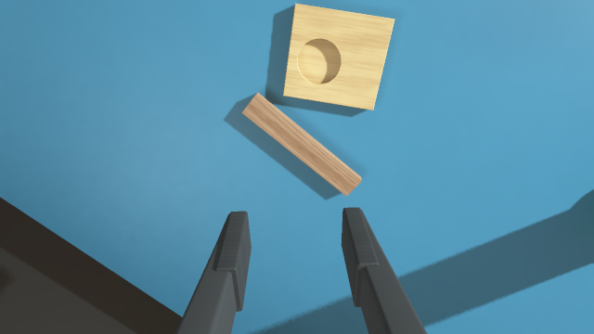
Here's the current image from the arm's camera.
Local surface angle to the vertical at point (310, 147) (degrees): 89
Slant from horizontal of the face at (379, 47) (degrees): 0
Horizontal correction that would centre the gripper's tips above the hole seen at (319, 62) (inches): 2.6
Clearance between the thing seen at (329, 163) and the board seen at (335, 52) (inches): 0.5
